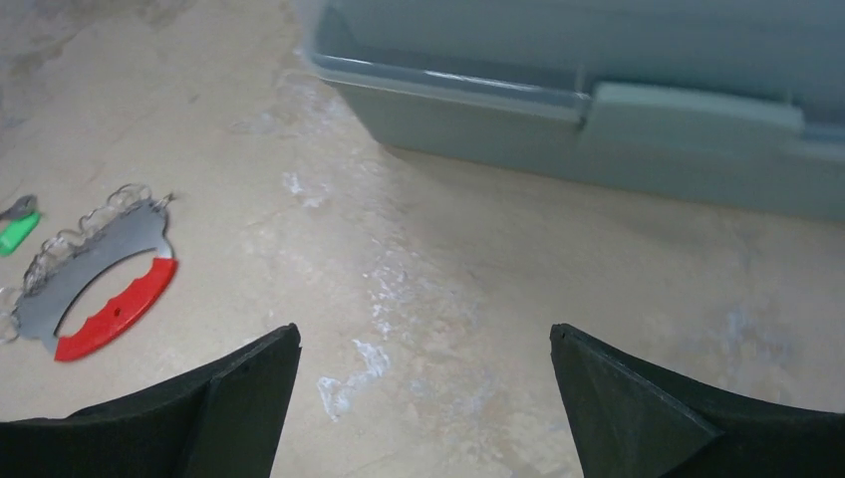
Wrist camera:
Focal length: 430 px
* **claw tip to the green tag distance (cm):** 43.4
